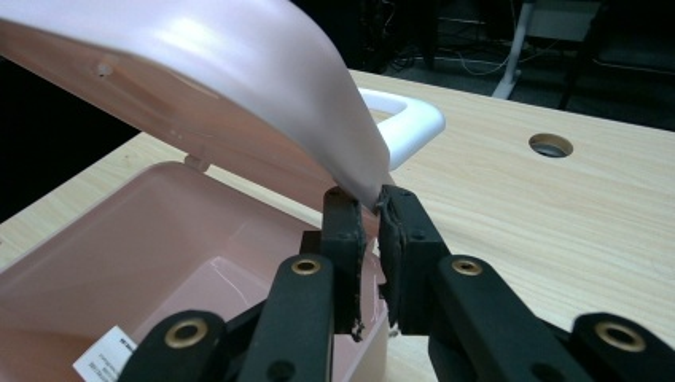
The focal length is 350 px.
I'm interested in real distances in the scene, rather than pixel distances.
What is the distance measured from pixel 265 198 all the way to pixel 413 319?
0.351m

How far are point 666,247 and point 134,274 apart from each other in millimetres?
476

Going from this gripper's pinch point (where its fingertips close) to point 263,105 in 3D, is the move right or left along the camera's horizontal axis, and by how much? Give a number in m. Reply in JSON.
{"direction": "left", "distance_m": 0.022}

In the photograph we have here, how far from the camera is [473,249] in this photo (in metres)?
0.338

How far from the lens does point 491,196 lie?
0.382 meters

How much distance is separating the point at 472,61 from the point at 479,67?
0.269 feet

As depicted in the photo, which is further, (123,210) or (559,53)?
(559,53)

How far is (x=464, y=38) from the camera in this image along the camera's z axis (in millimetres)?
2035

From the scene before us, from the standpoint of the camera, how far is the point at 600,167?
0.397 m

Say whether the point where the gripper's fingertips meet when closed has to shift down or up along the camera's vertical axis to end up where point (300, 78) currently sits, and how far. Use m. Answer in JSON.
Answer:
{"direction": "up", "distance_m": 0.027}

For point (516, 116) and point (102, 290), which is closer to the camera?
point (102, 290)

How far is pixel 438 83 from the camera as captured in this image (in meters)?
1.761

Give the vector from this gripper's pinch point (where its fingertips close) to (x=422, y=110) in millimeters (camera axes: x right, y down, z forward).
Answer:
(33, -45, 55)

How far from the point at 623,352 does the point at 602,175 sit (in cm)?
42.8

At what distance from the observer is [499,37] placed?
1.879m

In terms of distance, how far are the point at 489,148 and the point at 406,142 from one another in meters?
0.329

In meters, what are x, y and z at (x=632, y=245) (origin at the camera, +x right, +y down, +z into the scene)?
(0.279, 0.052, 0.323)

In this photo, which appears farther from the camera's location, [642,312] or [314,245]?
[642,312]

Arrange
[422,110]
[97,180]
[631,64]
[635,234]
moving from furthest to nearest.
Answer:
[631,64] → [97,180] → [635,234] → [422,110]

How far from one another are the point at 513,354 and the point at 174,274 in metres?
0.335

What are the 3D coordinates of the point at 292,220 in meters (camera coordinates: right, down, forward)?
(-0.028, 0.019, 0.221)

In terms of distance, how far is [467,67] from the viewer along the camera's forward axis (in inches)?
71.82

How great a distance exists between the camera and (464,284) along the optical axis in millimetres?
63

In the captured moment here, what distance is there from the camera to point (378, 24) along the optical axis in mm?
1873

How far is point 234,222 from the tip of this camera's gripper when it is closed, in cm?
19.3

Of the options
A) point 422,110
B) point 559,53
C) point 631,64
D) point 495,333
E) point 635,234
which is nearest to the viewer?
point 495,333

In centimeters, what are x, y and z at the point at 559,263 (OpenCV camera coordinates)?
(20.7, 6.8, 31.9)
